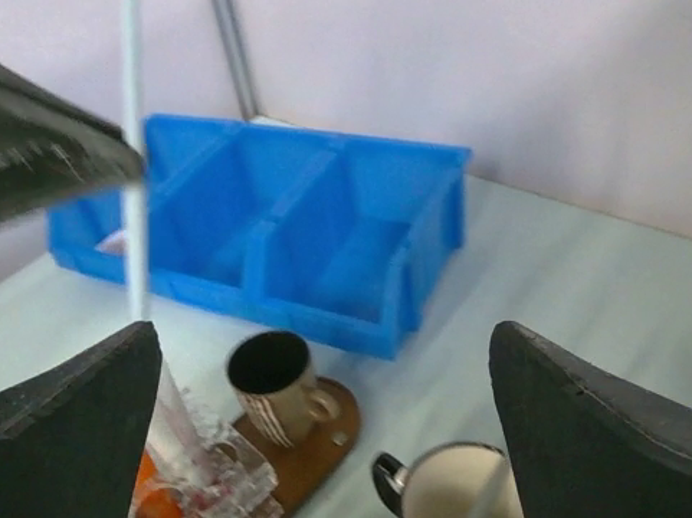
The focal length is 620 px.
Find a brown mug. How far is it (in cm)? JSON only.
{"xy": [287, 403], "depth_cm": 45.7}
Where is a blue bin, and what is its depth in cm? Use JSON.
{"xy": [308, 219], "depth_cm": 66.7}
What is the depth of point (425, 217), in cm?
57.8
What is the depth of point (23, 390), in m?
0.099
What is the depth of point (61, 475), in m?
0.093
